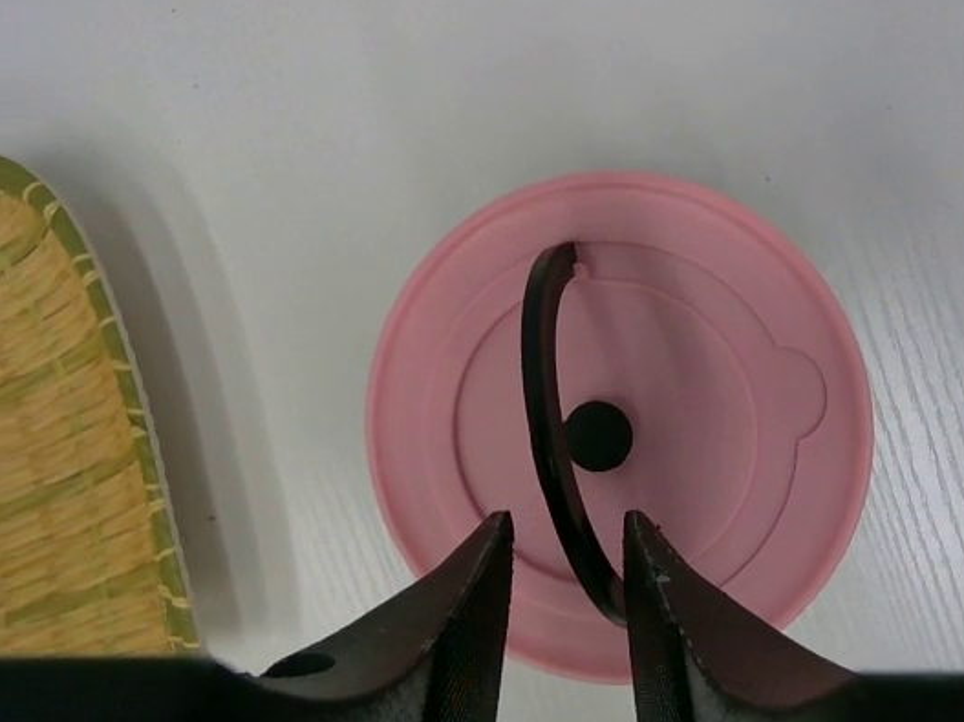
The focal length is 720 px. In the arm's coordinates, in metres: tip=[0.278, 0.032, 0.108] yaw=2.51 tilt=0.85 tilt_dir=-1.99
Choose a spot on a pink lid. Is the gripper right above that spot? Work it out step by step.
Pink lid: pixel (697, 324)
Going straight down, the gripper lands at: (563, 520)
Offset right in the picture ≈ 0.025 m
Offset up in the picture ≈ 0.043 m
Picture right, in the arm's axes = (cos(yaw), sin(yaw)) = (cos(2.51), sin(2.51)) = (-0.807, 0.590)
Picture up, in the arm's axes = (-sin(yaw), cos(yaw)) = (-0.590, -0.807)
Move = offset right · picture right + offset up · picture up = 0.025 · (-0.807, 0.590) + 0.043 · (-0.590, -0.807) = (-0.046, -0.020) m
Goal = tip + move = (0.278, 0.032) + (-0.046, -0.020) = (0.232, 0.012) m
Distance to move = √((-0.046)² + (-0.020)²) = 0.050 m
Lined up (within 0.02 m)? 0.050 ≥ 0.02, so no
